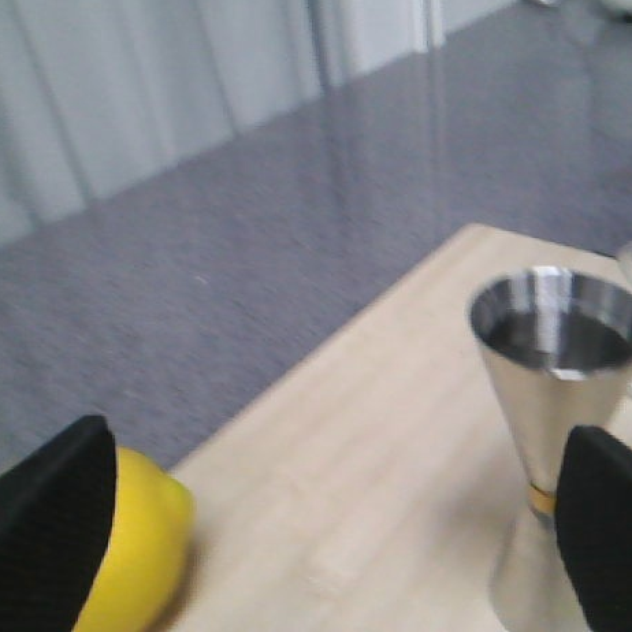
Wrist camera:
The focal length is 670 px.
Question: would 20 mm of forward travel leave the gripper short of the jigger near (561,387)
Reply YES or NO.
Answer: YES

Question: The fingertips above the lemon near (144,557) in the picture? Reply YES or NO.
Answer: YES.

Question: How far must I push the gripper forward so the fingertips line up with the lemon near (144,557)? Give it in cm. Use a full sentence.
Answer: The gripper's remaining advance to be level with the lemon near (144,557) is 7 cm.

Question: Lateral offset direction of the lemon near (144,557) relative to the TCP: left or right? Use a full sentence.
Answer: Compared with the jaws, the lemon near (144,557) is off to the left.

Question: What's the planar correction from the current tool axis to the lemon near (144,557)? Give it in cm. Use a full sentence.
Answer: In the gripper's own frame, pointing the fingers straight at the lemon near (144,557) calls for a shift of 6 cm to the left and 9 cm down.

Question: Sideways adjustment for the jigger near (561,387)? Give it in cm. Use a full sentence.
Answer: The off-center distance of the jigger near (561,387) from the gripper centerline is 6 cm to the right.

